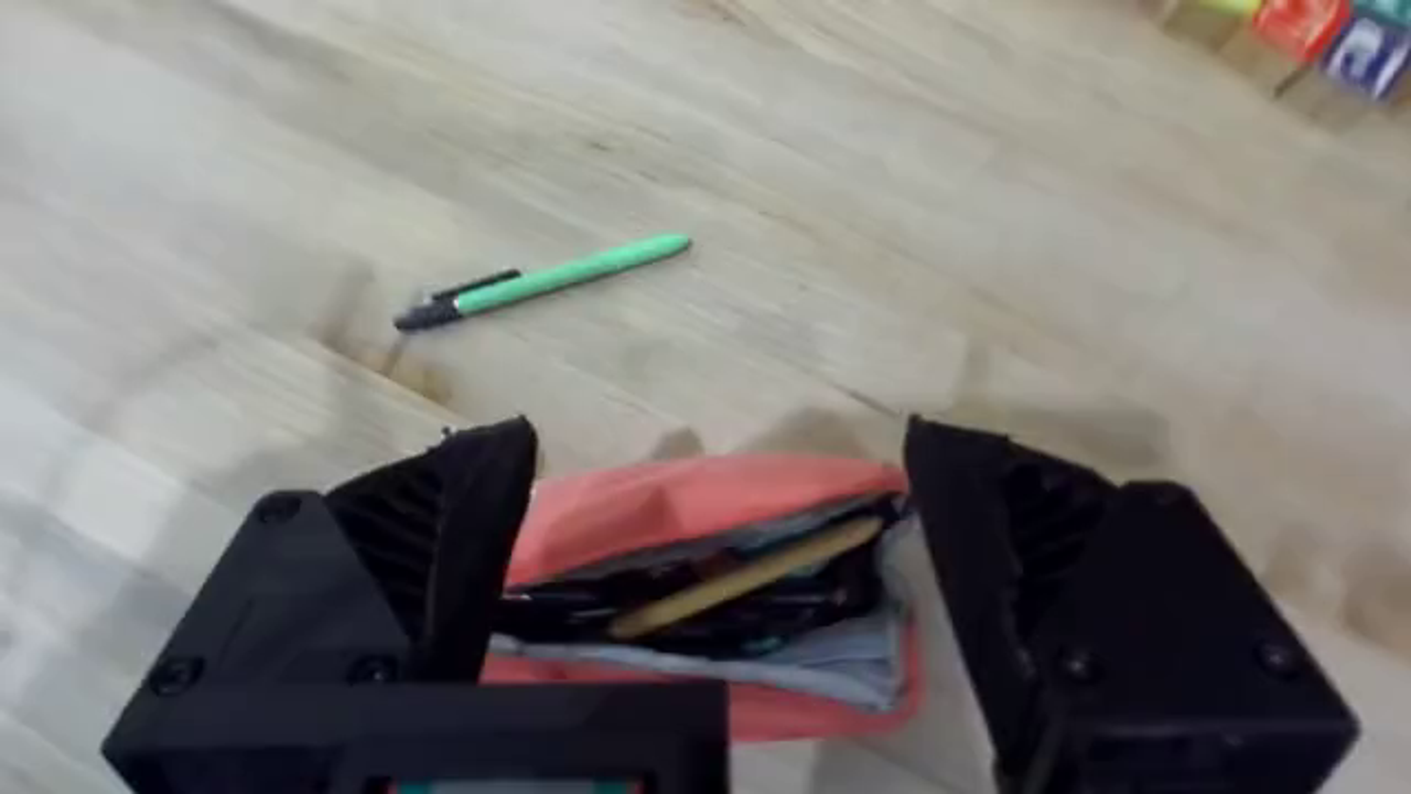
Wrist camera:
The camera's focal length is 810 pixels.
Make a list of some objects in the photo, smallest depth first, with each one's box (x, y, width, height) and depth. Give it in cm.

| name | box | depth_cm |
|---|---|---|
| wooden pencil | [608, 516, 274, 124] | 31.4 |
| colourful letter block | [1323, 15, 88, 84] | 32.8 |
| green pen | [395, 234, 295, 99] | 37.9 |

